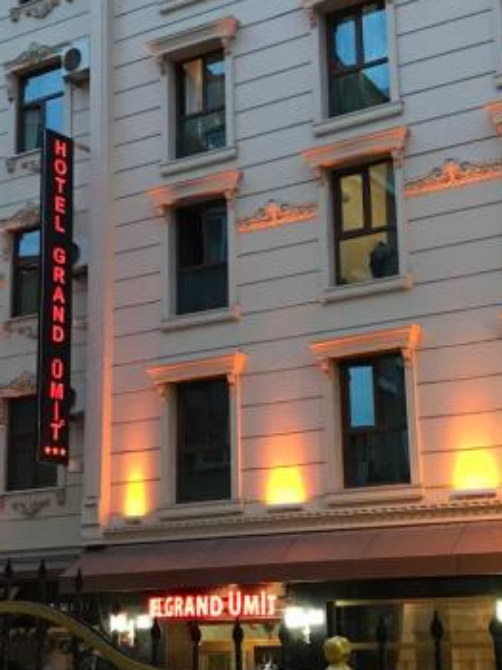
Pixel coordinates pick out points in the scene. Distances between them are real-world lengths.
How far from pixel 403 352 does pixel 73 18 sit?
1002 centimetres

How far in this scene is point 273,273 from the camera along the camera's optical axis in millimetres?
17676

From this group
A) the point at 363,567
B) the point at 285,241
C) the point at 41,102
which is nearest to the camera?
the point at 363,567

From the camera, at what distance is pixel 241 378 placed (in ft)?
58.1

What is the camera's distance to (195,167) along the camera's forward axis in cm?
1888

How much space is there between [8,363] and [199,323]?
14.8 ft

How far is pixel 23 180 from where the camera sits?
21.5 metres

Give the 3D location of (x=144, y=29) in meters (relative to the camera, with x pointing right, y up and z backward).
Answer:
(-1.96, 5.60, -20.15)

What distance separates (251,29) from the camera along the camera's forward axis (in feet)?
61.6

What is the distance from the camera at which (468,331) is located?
51.5 ft

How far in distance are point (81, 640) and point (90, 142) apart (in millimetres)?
16354

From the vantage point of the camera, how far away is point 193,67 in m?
19.8

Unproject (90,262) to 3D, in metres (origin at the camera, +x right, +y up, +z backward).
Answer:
(-2.86, 1.30, -19.67)

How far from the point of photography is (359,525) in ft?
52.4

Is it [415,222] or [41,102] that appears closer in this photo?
[415,222]

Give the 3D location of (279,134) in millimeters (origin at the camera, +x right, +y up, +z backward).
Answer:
(475, 3307, -18072)

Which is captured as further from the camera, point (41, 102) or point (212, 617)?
point (41, 102)

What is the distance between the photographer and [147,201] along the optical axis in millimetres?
19367

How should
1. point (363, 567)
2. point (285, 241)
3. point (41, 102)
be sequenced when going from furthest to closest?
point (41, 102) > point (285, 241) > point (363, 567)

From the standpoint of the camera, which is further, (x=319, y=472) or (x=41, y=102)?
(x=41, y=102)

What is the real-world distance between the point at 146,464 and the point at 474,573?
21.4ft

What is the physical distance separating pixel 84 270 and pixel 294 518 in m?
6.30

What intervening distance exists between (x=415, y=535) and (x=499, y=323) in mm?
3197
